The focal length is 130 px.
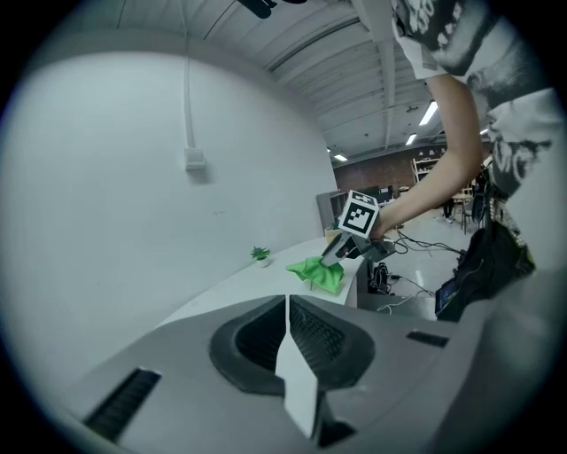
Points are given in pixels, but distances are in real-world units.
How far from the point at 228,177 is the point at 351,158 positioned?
5310mm

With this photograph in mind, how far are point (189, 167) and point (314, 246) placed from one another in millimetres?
745

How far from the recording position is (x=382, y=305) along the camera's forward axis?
0.927 metres

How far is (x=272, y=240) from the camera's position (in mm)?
856

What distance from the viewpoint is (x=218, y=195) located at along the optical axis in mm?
604

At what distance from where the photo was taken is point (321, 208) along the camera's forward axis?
1.391 m

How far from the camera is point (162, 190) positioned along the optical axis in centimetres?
41.4

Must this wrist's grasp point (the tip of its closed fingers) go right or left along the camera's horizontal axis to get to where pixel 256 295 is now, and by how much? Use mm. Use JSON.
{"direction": "left", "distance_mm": 108}

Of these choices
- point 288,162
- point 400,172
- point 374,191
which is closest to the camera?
point 288,162

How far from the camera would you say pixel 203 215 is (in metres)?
0.546

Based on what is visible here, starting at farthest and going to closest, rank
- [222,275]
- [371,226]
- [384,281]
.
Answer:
[384,281], [222,275], [371,226]

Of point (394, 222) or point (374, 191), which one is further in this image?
point (374, 191)

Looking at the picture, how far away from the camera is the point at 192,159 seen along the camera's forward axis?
475mm

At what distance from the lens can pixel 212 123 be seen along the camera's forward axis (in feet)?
1.861

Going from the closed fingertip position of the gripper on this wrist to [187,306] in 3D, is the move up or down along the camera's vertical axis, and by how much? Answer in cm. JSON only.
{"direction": "down", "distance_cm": 25.8}

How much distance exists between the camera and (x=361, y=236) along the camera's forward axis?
24.5 centimetres

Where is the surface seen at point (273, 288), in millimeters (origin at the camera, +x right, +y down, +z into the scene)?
(-43, 219, 453)

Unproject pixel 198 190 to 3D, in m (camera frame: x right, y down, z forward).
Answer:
(-0.391, -0.170, 0.533)

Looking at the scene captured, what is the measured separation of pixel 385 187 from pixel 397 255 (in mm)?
3381

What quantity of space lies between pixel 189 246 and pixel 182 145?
1.518ft

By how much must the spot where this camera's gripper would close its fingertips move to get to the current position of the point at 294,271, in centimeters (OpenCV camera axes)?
(1.7, 6.2, 22.8)

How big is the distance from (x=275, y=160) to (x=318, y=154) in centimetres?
93.3

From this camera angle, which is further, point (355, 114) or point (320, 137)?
point (355, 114)

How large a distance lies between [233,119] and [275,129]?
42.0 centimetres

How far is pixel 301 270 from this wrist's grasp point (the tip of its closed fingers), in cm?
22.7

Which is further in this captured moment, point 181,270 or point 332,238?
point 332,238

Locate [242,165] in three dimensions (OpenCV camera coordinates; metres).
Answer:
(-0.250, -0.364, 0.718)
